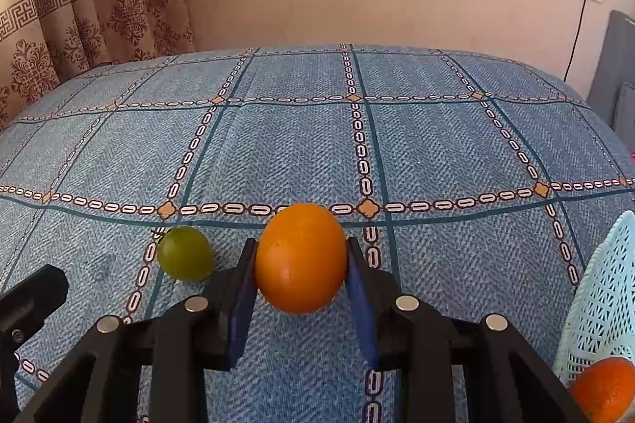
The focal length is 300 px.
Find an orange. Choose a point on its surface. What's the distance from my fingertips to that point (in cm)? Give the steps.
Where the fingertips would meet: pixel (304, 253), depth ≈ 12.9 cm
Orange: pixel (303, 252), depth ≈ 10.1 cm
Ahead = object depth - fingertip depth = 10.1 - 12.9 = -2.8 cm
Right of the fingertips ≈ -0.1 cm
Down from the fingertips ≈ -0.8 cm
Total distance = sqrt(ahead^2 + right^2 + down^2) = sqrt((-2.8)^2 + (-0.1)^2 + (-0.8)^2) = 2.9 cm
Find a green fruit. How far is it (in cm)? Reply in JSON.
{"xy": [186, 256], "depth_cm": 13.3}
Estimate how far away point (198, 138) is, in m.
0.231
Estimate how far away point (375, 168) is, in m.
0.194
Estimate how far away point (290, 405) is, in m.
0.099
